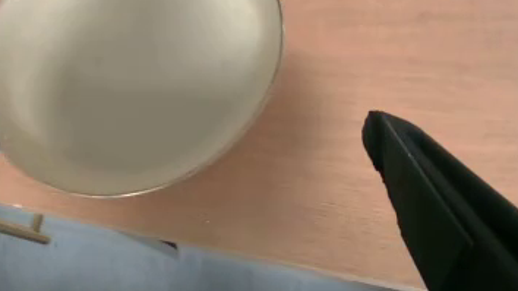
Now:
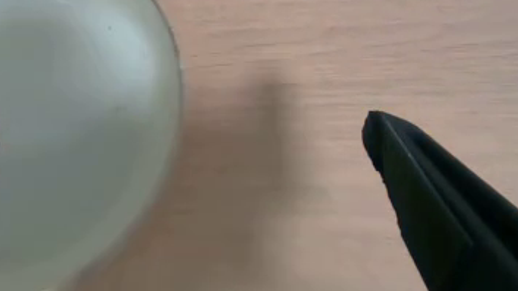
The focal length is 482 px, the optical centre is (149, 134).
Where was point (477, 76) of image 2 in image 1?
out of view
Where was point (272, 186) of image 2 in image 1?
[347, 138]
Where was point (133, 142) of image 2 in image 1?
[234, 89]
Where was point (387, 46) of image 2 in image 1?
[476, 34]
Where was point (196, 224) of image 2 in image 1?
[276, 159]
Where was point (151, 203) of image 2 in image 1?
[241, 138]
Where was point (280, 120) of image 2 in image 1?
[363, 86]
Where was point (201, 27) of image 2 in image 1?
[306, 2]
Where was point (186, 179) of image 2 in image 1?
[273, 123]
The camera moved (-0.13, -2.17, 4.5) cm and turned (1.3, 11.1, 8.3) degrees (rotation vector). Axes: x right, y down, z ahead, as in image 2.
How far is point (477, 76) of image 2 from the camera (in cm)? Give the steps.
In image 1: out of view, so can't triangulate
Depth by eye ≈ 18.6 cm
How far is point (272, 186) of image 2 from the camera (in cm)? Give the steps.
In image 1: (347, 138)
Lens distortion: small
With the camera's turn undone = (347, 138) rotated by (-1.3, -11.1, -8.3) degrees = (244, 128)
Disparity in y = 128 - 186 = -58 px
Pixels from centre = 128 - 134 = -6 px
Depth = (focal length * move down - pixels from centre * move ahead) / disparity = (482 * (-2.17) - (-6) * 4.5) / (-58) = (-1045.94 - (-27)) / (-58) = -1018.94 / (-58) = 17.6 cm
